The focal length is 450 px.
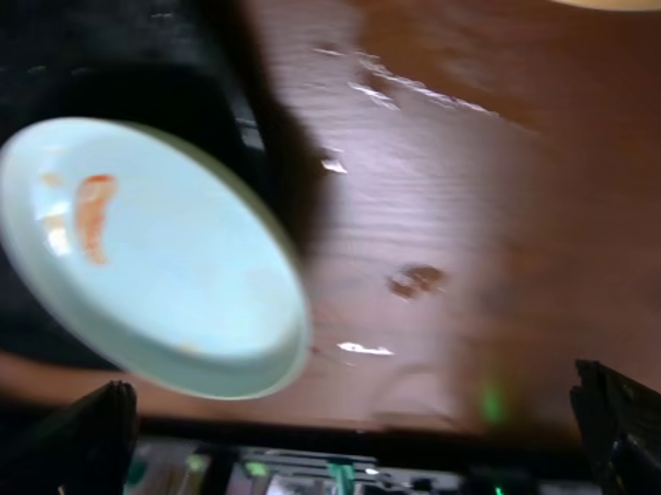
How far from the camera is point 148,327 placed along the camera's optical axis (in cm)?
31.1

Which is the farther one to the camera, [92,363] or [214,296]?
[92,363]

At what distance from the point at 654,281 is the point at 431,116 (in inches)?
6.34

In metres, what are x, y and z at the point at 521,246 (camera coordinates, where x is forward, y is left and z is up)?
(0.237, -0.103, 0.000)

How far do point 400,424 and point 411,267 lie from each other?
18.4 centimetres

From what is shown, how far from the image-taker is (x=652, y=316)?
0.847 ft

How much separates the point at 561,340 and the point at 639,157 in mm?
132

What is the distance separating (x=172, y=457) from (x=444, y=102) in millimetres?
428

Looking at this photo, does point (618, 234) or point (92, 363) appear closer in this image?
point (618, 234)

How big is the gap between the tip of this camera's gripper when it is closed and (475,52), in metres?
0.151

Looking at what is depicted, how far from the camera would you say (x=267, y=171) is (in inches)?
8.72

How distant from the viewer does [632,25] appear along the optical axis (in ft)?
0.533

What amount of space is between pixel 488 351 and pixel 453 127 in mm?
167

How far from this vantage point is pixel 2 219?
25.5 cm

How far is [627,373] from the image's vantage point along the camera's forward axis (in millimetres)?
294

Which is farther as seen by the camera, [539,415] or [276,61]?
[539,415]

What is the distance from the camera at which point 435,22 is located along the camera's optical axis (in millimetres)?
172

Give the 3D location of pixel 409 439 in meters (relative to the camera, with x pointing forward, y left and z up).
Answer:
(0.389, -0.070, -0.168)

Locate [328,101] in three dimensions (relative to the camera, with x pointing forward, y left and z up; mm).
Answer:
(199, 1, 65)

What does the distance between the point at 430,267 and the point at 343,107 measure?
4.17 inches

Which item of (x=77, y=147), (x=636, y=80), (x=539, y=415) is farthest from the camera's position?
(x=539, y=415)

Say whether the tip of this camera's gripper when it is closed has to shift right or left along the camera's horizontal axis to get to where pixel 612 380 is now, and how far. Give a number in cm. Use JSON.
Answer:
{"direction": "right", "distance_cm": 4.8}

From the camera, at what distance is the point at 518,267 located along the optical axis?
0.247 meters

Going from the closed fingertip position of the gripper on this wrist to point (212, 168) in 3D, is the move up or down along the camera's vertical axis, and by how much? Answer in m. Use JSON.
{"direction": "up", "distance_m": 0.072}

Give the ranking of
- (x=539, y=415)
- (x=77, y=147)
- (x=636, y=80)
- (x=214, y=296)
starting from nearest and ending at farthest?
(x=636, y=80) → (x=77, y=147) → (x=214, y=296) → (x=539, y=415)

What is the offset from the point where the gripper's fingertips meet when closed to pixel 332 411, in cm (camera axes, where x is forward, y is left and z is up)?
(28.3, 0.0, -10.5)

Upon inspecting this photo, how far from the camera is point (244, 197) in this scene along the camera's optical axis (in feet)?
0.698
